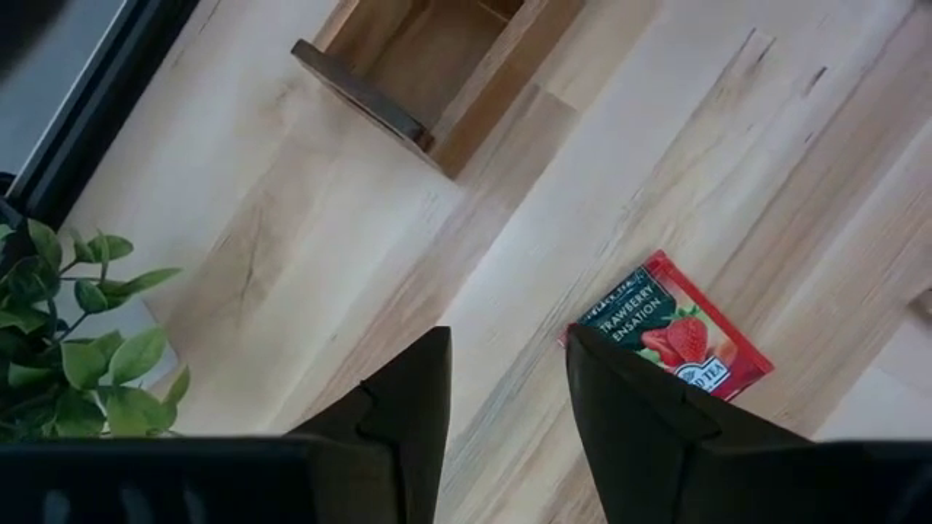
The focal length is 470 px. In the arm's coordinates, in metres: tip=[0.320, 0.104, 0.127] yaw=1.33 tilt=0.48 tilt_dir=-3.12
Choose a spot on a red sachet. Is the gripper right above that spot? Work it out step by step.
Red sachet: pixel (677, 328)
Spot straight below the gripper: (526, 334)
Error right in the picture ≈ 0.072 m
Error up in the picture ≈ 0.003 m
Picture right, in the arm's axes = (cos(yaw), sin(yaw)) = (cos(1.33), sin(1.33)) = (0.238, 0.971)
Picture up, in the arm's axes = (-sin(yaw), cos(yaw)) = (-0.971, 0.238)
Move = error right × picture right + error up × picture up = 0.072 × (0.238, 0.971) + 0.003 × (-0.971, 0.238) = (0.014, 0.071) m
Target = tip + move = (0.320, 0.104) + (0.014, 0.071) = (0.334, 0.175) m
Length of the move = √(0.014² + 0.071²) = 0.072 m
Lined up (within 0.02 m)? 0.072 ≥ 0.02, so no
